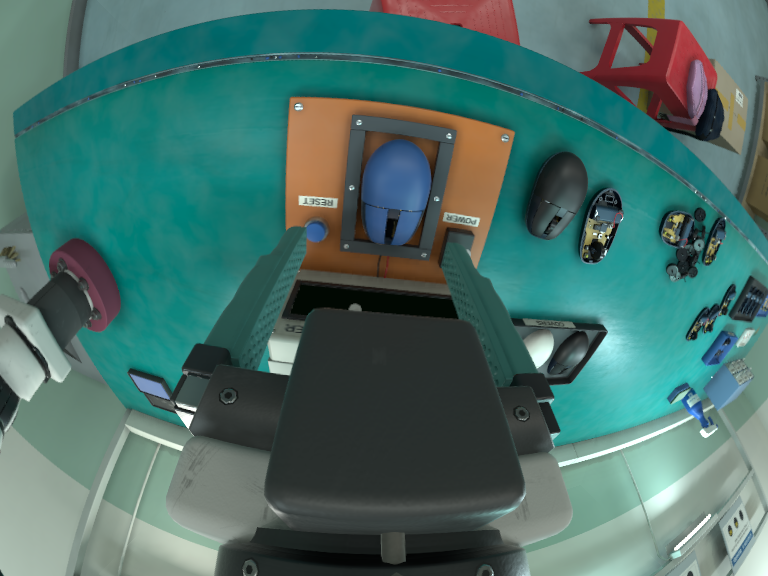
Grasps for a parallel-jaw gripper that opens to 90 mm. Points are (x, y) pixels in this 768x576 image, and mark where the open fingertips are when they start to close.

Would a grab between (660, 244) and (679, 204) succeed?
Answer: Yes

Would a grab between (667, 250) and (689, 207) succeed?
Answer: Yes

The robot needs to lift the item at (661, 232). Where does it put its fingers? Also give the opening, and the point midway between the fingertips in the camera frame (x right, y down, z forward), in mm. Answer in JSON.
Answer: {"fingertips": [[665, 250], [680, 202]], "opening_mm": 86, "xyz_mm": [459, -97, 292]}

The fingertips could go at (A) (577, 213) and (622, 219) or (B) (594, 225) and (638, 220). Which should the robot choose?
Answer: A

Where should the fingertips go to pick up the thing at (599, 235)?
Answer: [[576, 222], [620, 229]]

